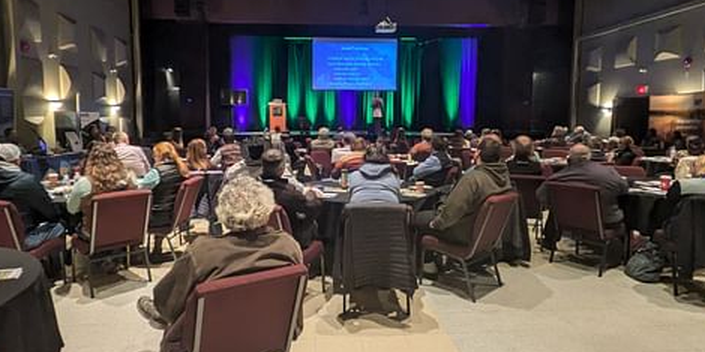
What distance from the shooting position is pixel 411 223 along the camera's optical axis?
423 centimetres

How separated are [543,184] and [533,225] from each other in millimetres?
1789

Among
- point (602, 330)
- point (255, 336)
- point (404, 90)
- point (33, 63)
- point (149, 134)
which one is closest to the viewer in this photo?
point (255, 336)

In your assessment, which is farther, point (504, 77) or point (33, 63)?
point (504, 77)

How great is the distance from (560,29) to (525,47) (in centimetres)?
130

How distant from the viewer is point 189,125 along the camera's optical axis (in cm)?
1394

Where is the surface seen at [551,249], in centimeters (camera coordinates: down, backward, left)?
(75, -510, -205)

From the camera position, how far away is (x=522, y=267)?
4.81 metres

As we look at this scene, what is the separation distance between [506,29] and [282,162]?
12794mm

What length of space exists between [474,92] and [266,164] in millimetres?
12870

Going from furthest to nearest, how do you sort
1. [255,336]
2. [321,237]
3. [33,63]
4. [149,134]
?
[149,134] > [33,63] > [321,237] > [255,336]

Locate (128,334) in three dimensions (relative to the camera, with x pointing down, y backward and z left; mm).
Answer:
(1069, -3294, 1513)

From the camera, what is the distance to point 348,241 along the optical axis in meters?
3.49

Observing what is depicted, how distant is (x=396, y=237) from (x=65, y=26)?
9.19 meters

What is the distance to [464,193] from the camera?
12.4 feet

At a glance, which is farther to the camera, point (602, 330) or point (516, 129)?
point (516, 129)

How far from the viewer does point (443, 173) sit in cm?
531

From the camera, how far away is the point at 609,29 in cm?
1304

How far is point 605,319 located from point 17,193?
4428mm

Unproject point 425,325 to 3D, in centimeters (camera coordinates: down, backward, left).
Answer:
(106, -351, -52)

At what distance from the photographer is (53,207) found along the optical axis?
3719 millimetres

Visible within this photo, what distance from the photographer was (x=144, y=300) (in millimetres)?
2442

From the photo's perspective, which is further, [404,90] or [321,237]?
[404,90]
